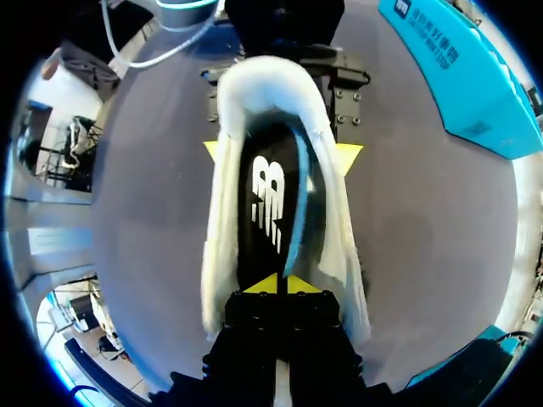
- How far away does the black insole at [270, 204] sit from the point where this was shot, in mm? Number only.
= 109
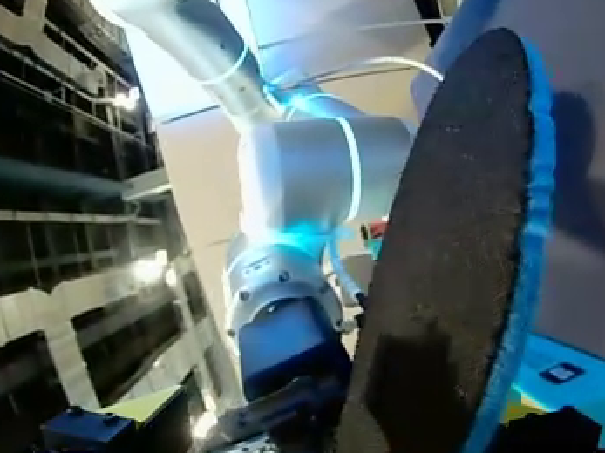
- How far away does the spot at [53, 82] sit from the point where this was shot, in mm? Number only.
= 4320
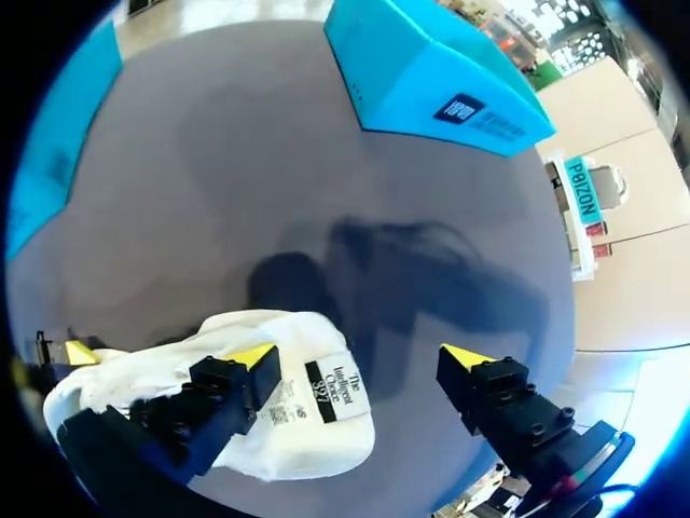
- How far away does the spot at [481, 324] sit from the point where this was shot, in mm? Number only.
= 273
